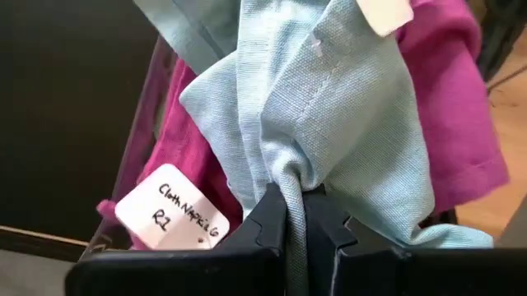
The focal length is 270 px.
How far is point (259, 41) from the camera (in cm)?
10.7
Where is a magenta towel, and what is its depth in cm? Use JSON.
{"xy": [440, 38], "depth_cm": 13.0}
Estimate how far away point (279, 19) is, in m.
0.105
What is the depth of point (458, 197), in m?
0.141
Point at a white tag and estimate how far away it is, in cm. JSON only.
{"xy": [165, 210], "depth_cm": 13.6}
